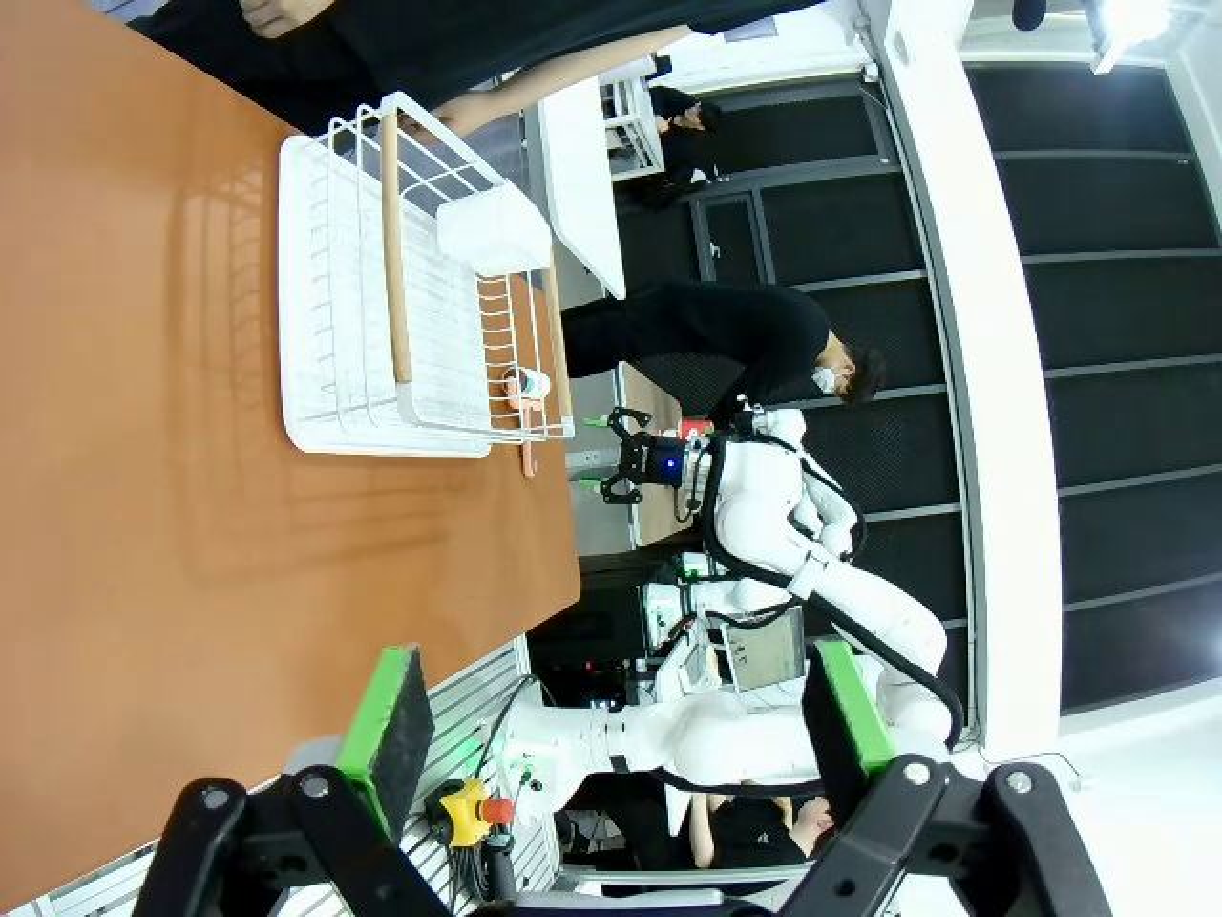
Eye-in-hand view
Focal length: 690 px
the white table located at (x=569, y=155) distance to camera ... 1522mm
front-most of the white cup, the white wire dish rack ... the white wire dish rack
